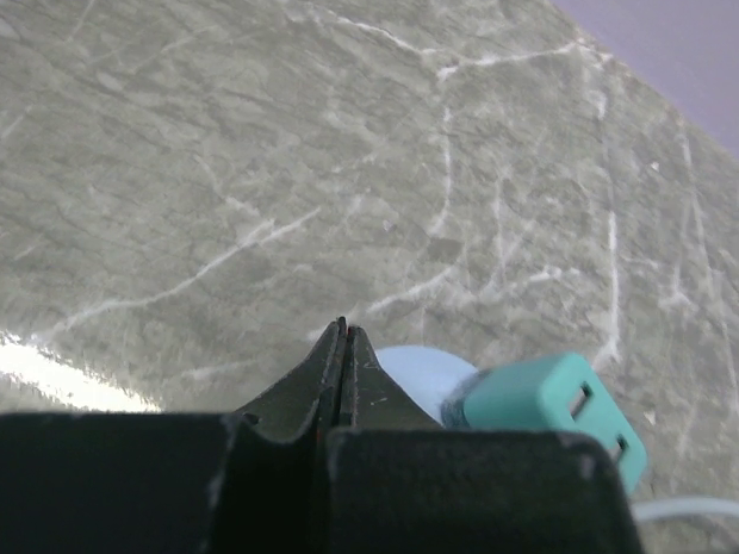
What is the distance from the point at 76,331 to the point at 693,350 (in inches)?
12.97

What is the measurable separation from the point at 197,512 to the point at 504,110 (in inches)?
11.71

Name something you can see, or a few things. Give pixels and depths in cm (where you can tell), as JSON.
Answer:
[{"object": "teal charger", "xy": [550, 409], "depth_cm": 13.7}, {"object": "hub", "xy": [420, 363]}]

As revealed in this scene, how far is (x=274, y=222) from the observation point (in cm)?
18.9

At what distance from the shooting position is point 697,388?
278mm

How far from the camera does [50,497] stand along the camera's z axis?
0.03 m

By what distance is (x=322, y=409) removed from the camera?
83 millimetres

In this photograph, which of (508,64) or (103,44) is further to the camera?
(508,64)

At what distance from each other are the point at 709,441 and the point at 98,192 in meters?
0.33

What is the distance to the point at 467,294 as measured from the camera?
22.2cm

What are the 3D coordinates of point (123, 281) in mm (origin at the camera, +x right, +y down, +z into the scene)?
(-83, 2, 155)

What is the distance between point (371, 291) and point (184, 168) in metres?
0.09

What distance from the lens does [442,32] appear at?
0.935 feet

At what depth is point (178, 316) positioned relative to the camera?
0.523ft

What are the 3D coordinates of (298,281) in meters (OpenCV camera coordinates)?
(-0.028, 0.002, 0.185)

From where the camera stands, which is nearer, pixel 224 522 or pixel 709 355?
pixel 224 522

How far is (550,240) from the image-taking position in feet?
0.86

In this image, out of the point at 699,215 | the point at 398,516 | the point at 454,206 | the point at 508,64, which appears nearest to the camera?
the point at 398,516
